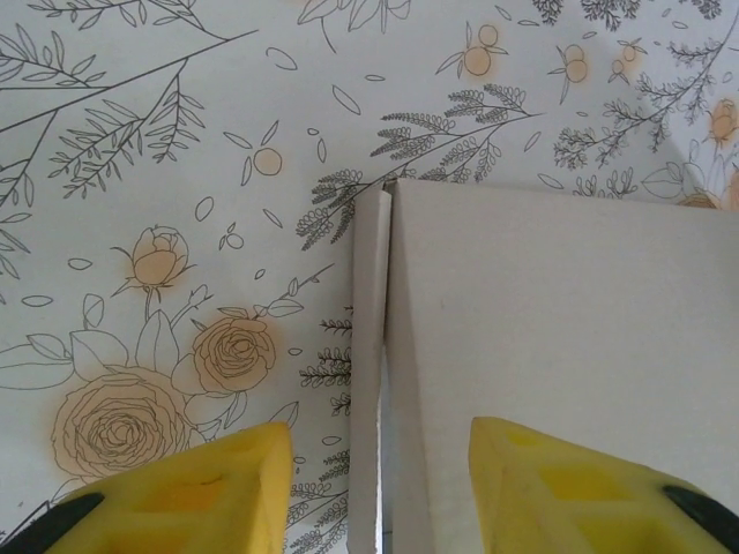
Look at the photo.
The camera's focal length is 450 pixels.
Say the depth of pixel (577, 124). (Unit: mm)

190 mm

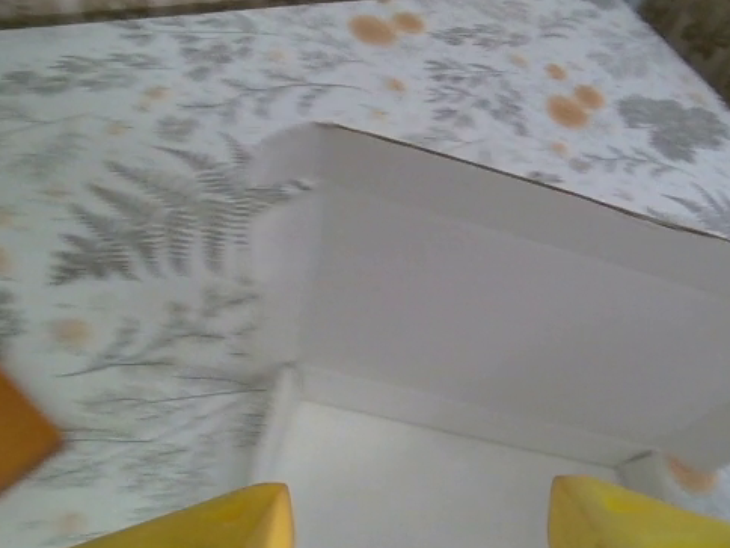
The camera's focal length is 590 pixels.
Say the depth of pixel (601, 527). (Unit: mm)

70 mm

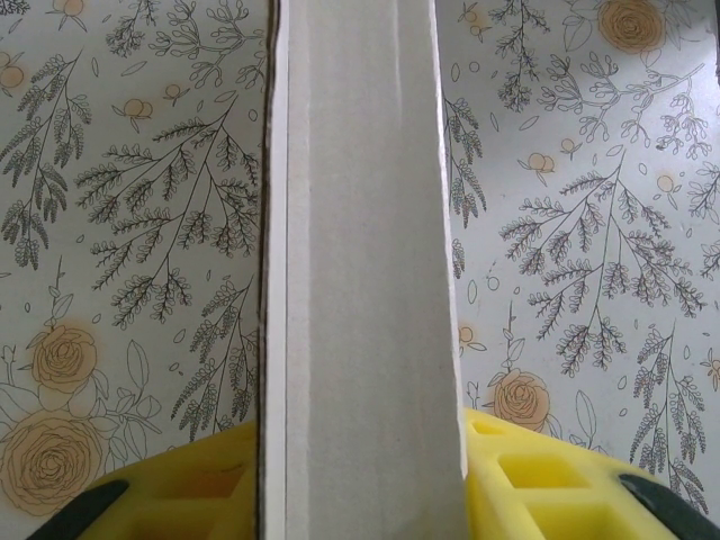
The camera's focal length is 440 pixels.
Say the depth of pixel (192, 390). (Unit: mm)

187 mm

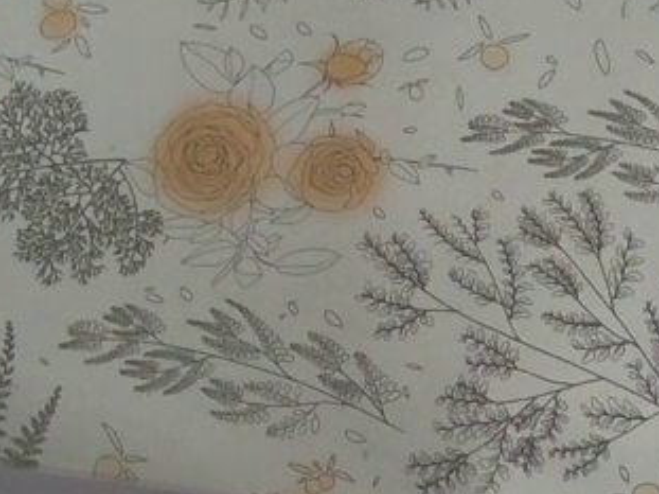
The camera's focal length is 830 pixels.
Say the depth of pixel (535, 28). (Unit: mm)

277 mm

